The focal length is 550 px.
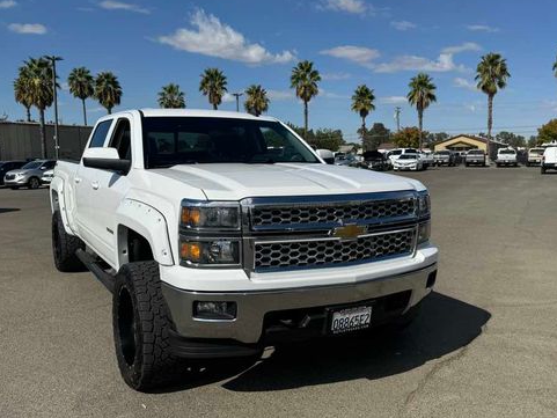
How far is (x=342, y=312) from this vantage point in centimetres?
340

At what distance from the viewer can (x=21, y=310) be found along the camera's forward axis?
546 centimetres

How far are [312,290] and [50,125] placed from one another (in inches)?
2233

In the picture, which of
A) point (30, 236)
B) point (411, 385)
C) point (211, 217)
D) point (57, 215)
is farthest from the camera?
point (30, 236)

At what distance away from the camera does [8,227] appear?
11713mm

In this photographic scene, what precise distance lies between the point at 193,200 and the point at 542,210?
1343 centimetres

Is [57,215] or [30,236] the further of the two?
[30,236]

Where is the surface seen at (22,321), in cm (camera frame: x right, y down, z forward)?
(-237, 104, 512)

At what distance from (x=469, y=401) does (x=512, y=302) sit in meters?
2.54

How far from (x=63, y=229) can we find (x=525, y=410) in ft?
17.7

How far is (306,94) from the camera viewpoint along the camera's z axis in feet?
195

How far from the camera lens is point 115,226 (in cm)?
431

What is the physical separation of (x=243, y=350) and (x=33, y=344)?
7.21 ft

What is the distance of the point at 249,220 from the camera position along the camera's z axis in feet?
10.4

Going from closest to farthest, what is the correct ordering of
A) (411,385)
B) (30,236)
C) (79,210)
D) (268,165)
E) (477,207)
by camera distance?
(411,385) → (268,165) → (79,210) → (30,236) → (477,207)

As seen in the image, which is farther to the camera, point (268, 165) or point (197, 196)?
point (268, 165)

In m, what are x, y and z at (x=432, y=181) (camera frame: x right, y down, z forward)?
(8.04, -1.45, 29.03)

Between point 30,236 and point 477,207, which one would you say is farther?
point 477,207

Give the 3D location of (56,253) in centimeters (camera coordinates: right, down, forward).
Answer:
(-290, 57, 721)

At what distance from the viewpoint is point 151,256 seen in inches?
159

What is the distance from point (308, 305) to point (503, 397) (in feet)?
4.72

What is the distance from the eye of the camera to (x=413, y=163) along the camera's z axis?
41744mm

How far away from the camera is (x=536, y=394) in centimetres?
360
